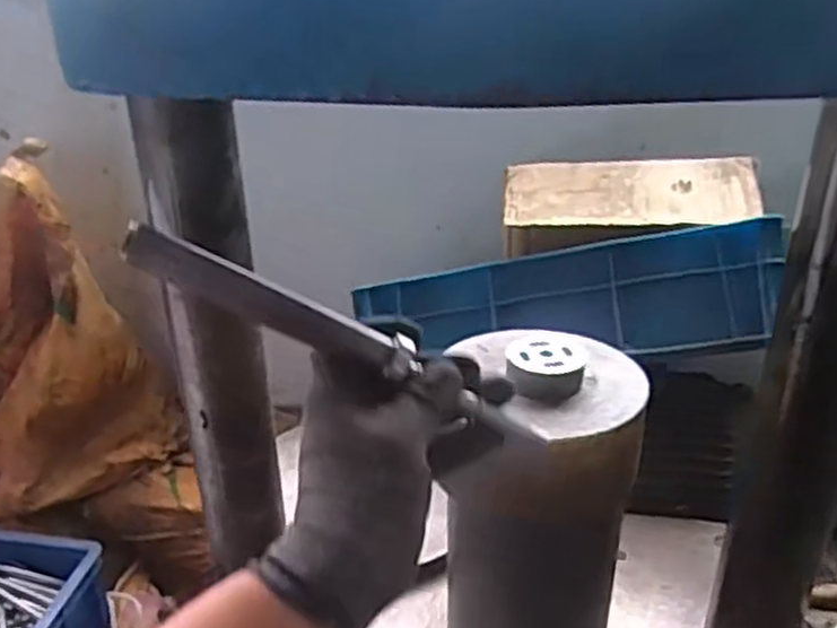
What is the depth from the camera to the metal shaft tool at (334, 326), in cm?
43.5
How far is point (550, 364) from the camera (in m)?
0.57
